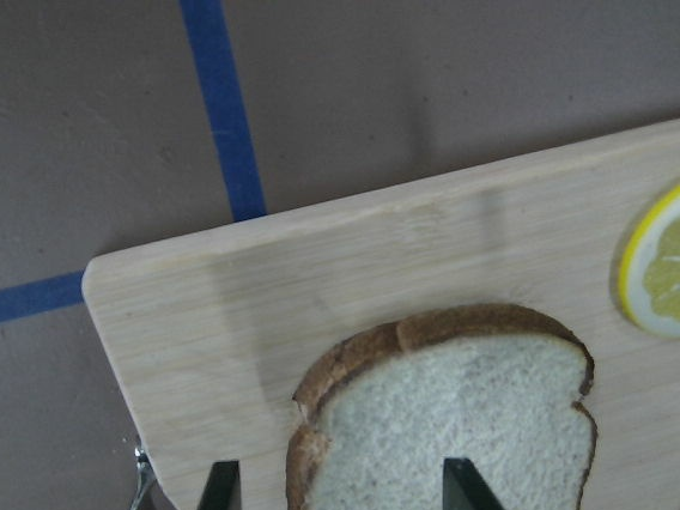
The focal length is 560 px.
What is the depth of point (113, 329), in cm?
15.3
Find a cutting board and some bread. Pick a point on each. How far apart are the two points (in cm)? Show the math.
Cutting board: pixel (216, 317), depth ≈ 15.7 cm
Bread: pixel (484, 383), depth ≈ 16.9 cm
Difference across the image ≈ 8.2 cm
Depth difference = 16.9 - 15.7 = 1.2 cm
Distance = √(difference across the image² + depth difference²) = √(8.2² + 1.2²) = 8.3 cm
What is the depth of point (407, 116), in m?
0.158
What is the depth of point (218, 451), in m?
0.178
